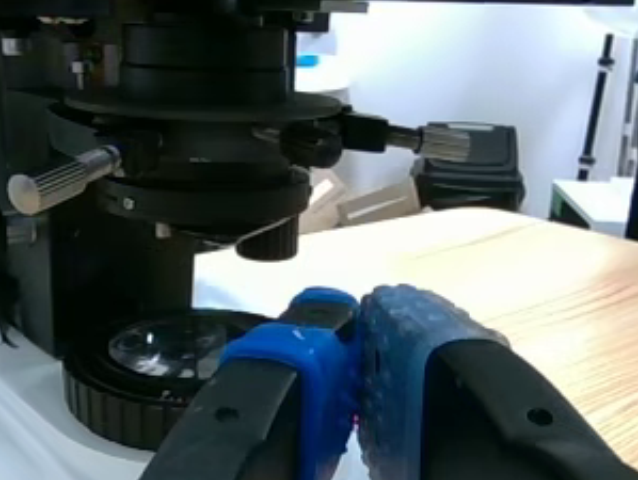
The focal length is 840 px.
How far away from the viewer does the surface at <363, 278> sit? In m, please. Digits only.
0.564
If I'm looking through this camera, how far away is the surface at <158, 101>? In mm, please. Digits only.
171
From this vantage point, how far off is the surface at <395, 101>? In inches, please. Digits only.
87.3
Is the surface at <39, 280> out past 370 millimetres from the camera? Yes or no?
no
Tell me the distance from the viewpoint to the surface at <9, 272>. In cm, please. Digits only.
23.4
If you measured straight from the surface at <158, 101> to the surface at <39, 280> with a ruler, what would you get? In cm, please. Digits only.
7.7
